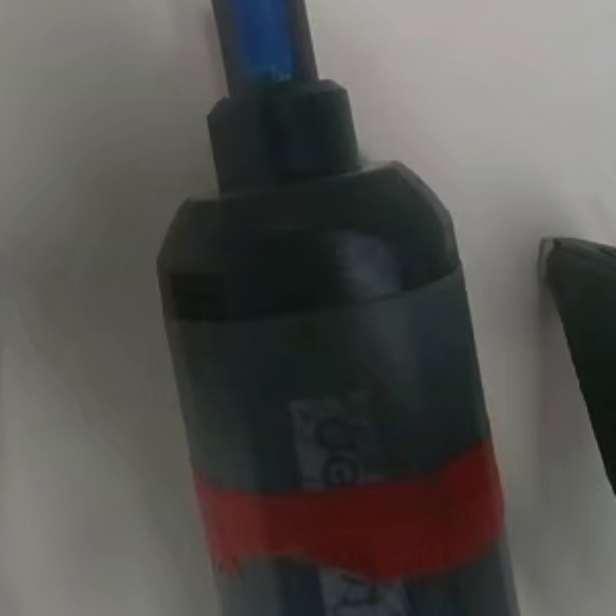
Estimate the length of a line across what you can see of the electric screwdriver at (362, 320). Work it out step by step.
Real size ≈ 3.1 cm
Edges: (172, 354), (466, 302)
Size in the image = √((466 − 172)² + (354 − 302)²) = 299 px
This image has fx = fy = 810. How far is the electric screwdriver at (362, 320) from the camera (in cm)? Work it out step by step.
Distance from the camera = focal length × real size / size in the image = 810 × 3.1 / 299 = 8.4 cm
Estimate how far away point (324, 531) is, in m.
0.079
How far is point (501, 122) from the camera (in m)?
0.099
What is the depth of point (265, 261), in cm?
7.9
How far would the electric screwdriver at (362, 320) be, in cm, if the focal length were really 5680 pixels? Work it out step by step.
Distance from the camera = focal length × real size / size in the image = 5680 × 3.1 / 299 = 58.9 cm
